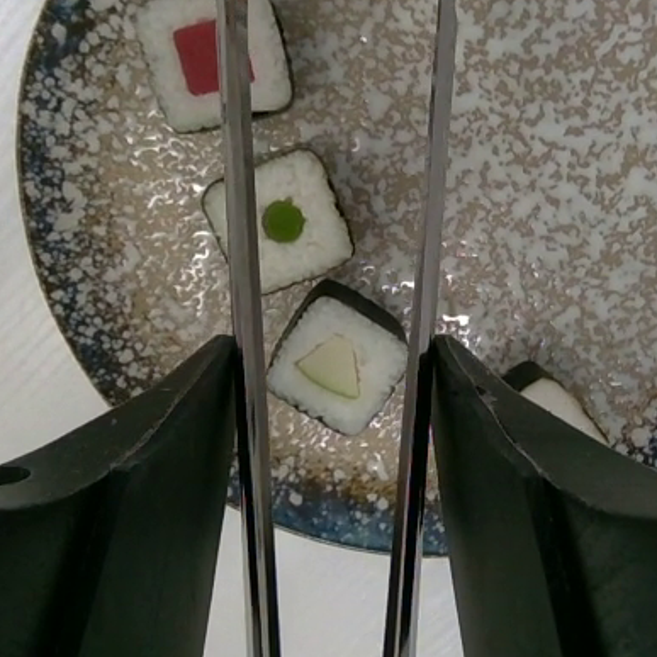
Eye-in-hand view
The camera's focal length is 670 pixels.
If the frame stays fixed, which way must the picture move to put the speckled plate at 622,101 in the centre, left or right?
left
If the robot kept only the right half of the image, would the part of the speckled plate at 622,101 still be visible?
yes
